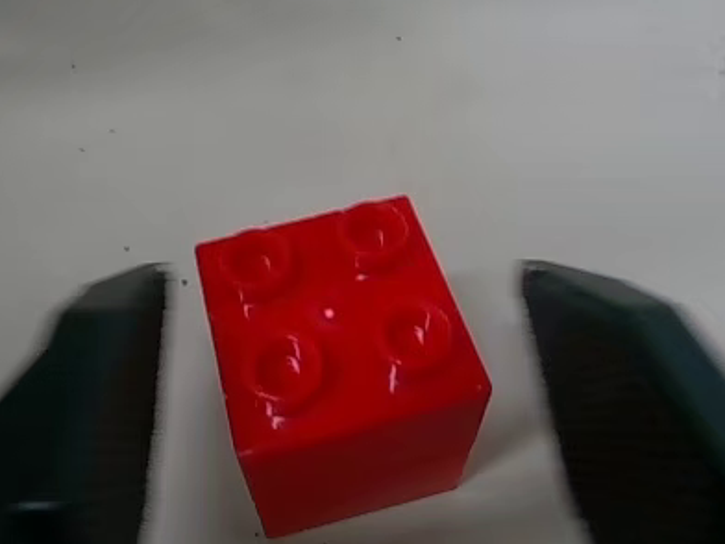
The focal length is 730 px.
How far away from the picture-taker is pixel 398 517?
4.66 inches

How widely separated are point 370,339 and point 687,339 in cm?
3.8

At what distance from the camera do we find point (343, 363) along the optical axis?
0.10 meters

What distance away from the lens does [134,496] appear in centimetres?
8.2

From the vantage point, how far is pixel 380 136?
16.5 centimetres

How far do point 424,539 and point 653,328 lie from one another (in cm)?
5.4

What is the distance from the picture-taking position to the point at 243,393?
0.10 metres

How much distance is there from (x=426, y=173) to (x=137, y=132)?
0.220 ft

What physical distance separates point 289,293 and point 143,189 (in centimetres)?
6.7

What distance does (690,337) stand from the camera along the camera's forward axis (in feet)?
0.27

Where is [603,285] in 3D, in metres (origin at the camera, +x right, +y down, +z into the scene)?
(0.030, 0.002, 0.097)

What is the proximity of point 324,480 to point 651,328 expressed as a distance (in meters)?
0.05

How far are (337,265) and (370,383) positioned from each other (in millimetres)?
18

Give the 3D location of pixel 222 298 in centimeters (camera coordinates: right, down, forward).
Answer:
(-2.0, 0.4, 10.2)

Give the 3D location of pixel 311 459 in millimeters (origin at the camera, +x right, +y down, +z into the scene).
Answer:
(-7, 24, 97)

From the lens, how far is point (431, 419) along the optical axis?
0.10 metres

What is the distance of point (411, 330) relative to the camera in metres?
0.10

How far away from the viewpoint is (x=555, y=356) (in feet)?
0.33
